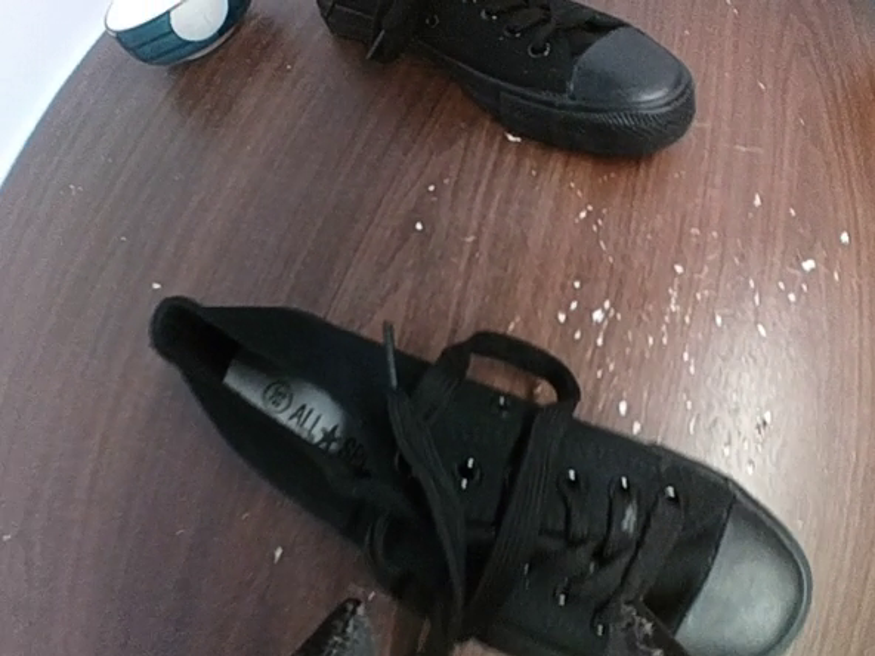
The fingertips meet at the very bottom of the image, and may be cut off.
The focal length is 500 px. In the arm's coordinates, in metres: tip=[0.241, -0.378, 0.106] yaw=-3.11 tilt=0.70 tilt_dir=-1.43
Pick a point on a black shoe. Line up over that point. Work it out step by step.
Black shoe: pixel (566, 74)
Going straight down, the gripper lands at: (504, 594)
Error right in the image ≈ 0.028 m
Error up in the image ≈ 0.202 m
Image right, in the arm's axes = (cos(yaw), sin(yaw)) = (cos(-3.11), sin(-3.11)) = (-1.000, -0.032)
Image up, in the arm's axes = (-sin(yaw), cos(yaw)) = (0.032, -1.000)
Move = error right * image right + error up * image up = 0.028 * (-1.000, -0.032) + 0.202 * (0.032, -1.000) = (-0.022, -0.203) m
Target = tip + move = (0.241, -0.378) + (-0.022, -0.203) = (0.219, -0.581) m
Distance to move = sqrt((-0.022)^2 + (-0.203)^2) = 0.204 m
Lined up already (within 0.02 m)? 0.204 >= 0.02, so no
